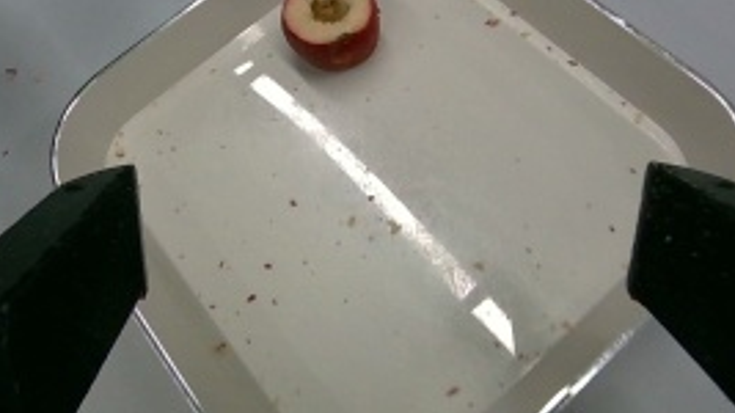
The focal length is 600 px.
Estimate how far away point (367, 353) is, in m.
0.15
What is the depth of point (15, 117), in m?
0.20
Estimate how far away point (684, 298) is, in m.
0.08
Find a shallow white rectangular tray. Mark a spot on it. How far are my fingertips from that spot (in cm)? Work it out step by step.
Where the fingertips would meet: at (379, 185), depth: about 11.2 cm
Shallow white rectangular tray: at (392, 202), depth: about 16.9 cm
Ahead = object depth - fingertip depth = 16.9 - 11.2 = 5.7 cm
Right of the fingertips: about 0.8 cm
Down from the fingertips: about 0.8 cm
Distance = sqrt(ahead^2 + right^2 + down^2) = sqrt(5.7^2 + 0.8^2 + 0.8^2) = 5.8 cm
